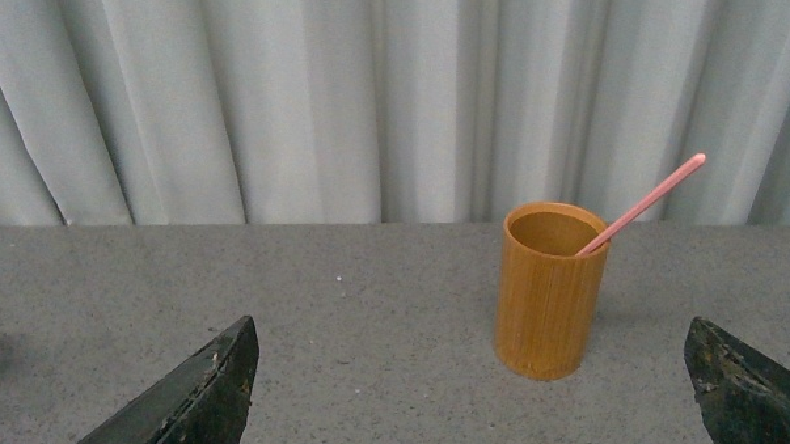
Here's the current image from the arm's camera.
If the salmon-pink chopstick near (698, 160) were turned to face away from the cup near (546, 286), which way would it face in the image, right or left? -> Right
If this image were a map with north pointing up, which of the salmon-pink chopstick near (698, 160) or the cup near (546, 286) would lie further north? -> The salmon-pink chopstick
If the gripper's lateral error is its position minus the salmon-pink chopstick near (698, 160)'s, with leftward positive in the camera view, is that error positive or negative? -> Positive
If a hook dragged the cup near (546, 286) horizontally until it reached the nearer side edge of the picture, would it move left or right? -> Right
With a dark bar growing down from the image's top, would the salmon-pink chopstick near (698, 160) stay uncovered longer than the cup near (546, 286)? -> No
